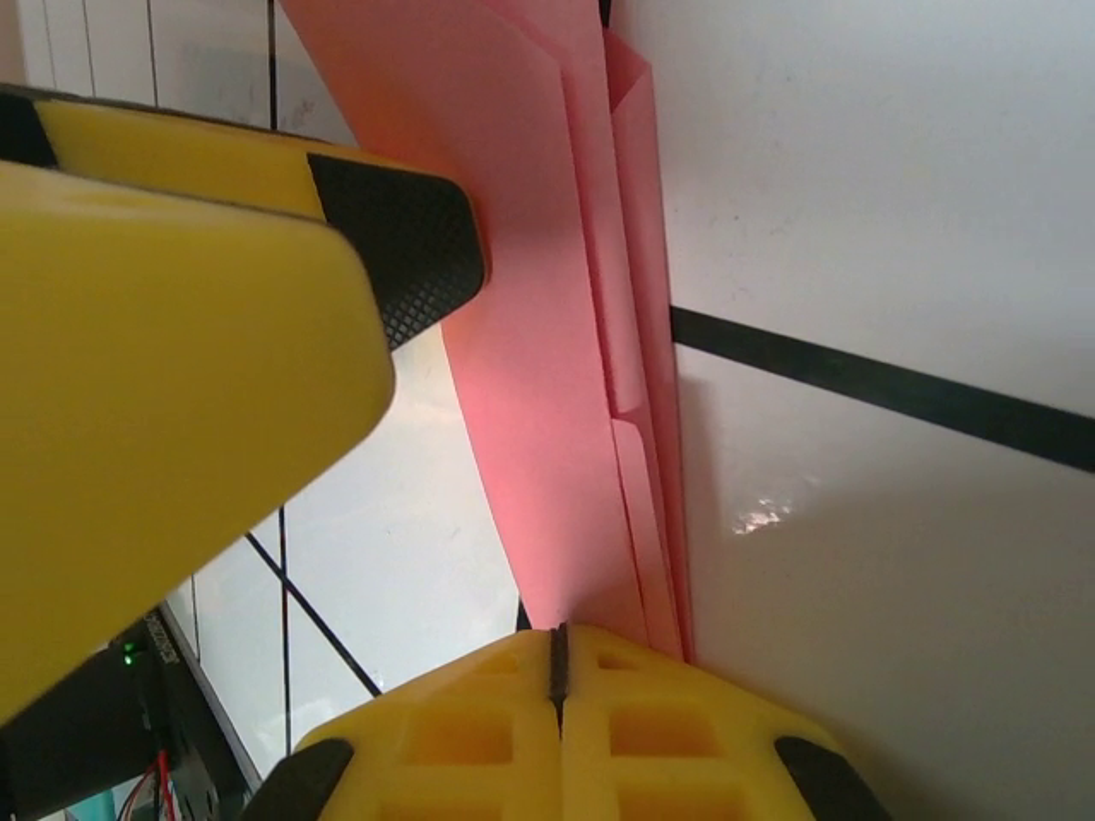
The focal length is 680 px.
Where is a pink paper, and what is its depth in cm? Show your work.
Position in the image: (628, 72)
Edges: (627, 45), (678, 621)
Apparent span = √((678 − 627)² + (621 − 45)²) = 578 px
True span ≈ 6.6 cm
Depth = focal length × true span / apparent span = 680 × 6.6 / 578 = 7.8 cm
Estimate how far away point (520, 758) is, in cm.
6.0
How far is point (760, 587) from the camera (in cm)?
7.2
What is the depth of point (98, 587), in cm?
4.0
